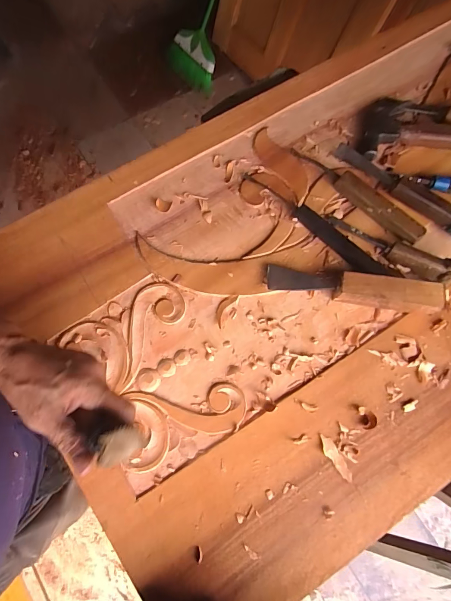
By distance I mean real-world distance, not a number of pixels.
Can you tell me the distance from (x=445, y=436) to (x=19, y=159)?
181.3 centimetres

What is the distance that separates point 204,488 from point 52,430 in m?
0.194

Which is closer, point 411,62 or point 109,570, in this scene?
point 411,62

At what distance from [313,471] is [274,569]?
0.376ft

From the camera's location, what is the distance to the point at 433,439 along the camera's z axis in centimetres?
43.3

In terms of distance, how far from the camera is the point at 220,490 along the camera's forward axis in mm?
383

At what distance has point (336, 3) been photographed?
1515 millimetres

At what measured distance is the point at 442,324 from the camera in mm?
489

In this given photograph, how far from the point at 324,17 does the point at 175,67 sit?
673 millimetres

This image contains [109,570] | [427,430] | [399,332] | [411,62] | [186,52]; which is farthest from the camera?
[186,52]

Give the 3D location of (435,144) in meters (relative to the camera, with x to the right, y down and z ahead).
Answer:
(0.306, -0.227, 0.579)

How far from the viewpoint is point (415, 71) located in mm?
644

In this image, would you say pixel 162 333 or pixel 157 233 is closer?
pixel 162 333

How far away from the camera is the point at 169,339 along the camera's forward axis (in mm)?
442

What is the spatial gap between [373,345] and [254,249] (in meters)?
0.202

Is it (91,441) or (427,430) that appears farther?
(427,430)

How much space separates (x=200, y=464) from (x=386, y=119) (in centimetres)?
57.6

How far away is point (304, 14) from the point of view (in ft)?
5.259

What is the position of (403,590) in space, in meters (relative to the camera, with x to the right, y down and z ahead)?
(0.585, 0.970, 1.131)

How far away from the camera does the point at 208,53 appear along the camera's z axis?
5.430 ft

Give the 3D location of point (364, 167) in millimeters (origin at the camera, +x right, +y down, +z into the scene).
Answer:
(201, -193, 560)

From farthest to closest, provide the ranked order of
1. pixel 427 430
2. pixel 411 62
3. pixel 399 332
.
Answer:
1. pixel 411 62
2. pixel 399 332
3. pixel 427 430

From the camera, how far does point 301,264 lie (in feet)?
1.638
